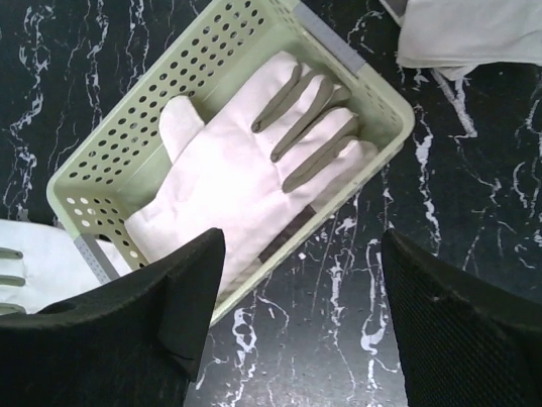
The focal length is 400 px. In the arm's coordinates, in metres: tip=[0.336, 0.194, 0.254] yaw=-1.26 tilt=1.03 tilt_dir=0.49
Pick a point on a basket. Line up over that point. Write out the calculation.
Basket: at (255, 19)
Where the gripper would land: (376, 239)
Offset right in the image ~ -0.112 m
Offset up in the image ~ 0.217 m
Image right, in the arm's axes = (cos(yaw), sin(yaw)) = (cos(-1.26), sin(-1.26)) = (0.306, -0.952)
Image up, in the arm's axes = (-sin(yaw), cos(yaw)) = (0.952, 0.306)
Move = offset right * image right + offset up * image up = -0.112 * (0.306, -0.952) + 0.217 * (0.952, 0.306) = (0.172, 0.173) m
Goal = tip + move = (0.336, 0.194) + (0.172, 0.173) = (0.508, 0.367) m
Length of the move = sqrt(0.172**2 + 0.173**2) = 0.244 m
Already lined up (within 0.02 m)? 0.244 >= 0.02, so no
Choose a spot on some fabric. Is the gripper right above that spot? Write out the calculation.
Fabric: at (224, 181)
Where the gripper would land: (376, 239)
Offset right in the image ~ -0.144 m
Offset up in the image ~ 0.056 m
Image right, in the arm's axes = (cos(yaw), sin(yaw)) = (cos(-1.26), sin(-1.26)) = (0.306, -0.952)
Image up, in the arm's axes = (-sin(yaw), cos(yaw)) = (0.952, 0.306)
Move = offset right * image right + offset up * image up = -0.144 * (0.306, -0.952) + 0.056 * (0.952, 0.306) = (0.009, 0.154) m
Goal = tip + move = (0.336, 0.194) + (0.009, 0.154) = (0.345, 0.348) m
Length of the move = sqrt(0.009**2 + 0.154**2) = 0.154 m
Lined up (within 0.02 m)? 0.154 >= 0.02, so no
